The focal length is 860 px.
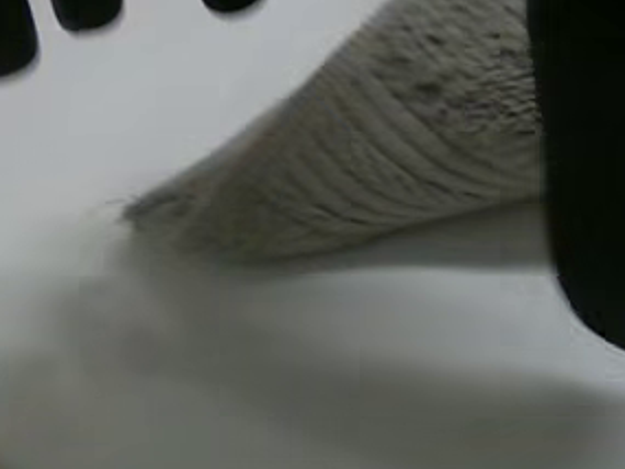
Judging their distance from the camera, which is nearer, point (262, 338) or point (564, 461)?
point (564, 461)

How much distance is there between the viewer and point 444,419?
140 millimetres

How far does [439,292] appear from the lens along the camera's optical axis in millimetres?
164

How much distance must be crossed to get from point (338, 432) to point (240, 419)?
0.019 metres

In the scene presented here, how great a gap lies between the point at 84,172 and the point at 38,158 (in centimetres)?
3.2

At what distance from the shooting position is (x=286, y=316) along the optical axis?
0.172 m

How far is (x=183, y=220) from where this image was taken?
20.4 cm

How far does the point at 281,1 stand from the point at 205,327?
0.507ft

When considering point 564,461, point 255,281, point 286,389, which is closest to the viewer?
point 564,461

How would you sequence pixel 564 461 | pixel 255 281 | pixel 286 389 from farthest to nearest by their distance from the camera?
pixel 255 281 > pixel 286 389 > pixel 564 461

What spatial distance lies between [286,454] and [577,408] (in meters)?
0.047

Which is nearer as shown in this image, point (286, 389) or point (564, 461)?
point (564, 461)

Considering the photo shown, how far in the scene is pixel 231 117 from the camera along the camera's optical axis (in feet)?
0.800

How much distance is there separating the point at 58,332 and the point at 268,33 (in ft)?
0.422

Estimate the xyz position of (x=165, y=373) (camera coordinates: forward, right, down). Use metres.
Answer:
(0.170, -0.030, 0.028)

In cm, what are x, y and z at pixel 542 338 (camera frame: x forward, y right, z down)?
(14.9, 3.8, 1.8)

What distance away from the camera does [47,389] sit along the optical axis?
0.178 metres

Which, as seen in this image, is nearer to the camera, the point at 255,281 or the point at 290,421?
the point at 290,421

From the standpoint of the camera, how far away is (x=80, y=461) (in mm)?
158

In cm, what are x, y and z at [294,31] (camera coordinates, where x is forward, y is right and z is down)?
(27.2, -0.6, -6.4)

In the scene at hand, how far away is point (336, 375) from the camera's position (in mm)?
155

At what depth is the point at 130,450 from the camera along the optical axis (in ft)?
0.511

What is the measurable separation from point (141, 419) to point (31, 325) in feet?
0.176
